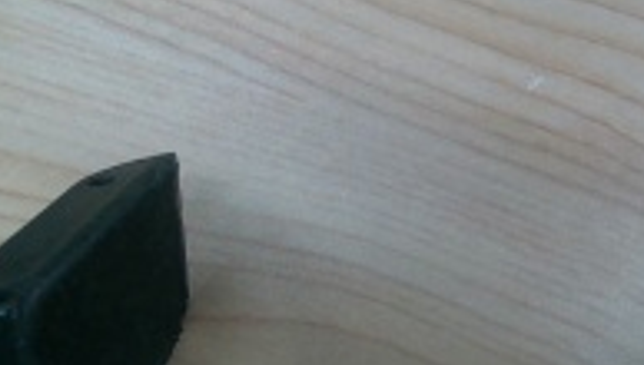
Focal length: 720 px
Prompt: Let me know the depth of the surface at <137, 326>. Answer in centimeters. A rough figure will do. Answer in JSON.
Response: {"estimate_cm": 8}

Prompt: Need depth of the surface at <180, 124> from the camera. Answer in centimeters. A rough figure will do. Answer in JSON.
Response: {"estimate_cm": 12}

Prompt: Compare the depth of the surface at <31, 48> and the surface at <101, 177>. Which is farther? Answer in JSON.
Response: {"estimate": "surface at <31, 48>"}

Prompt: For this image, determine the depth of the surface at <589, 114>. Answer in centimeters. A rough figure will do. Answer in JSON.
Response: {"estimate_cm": 11}

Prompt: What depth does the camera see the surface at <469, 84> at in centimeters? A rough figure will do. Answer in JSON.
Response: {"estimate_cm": 12}

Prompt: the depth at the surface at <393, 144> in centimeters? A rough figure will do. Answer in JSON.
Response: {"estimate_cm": 11}

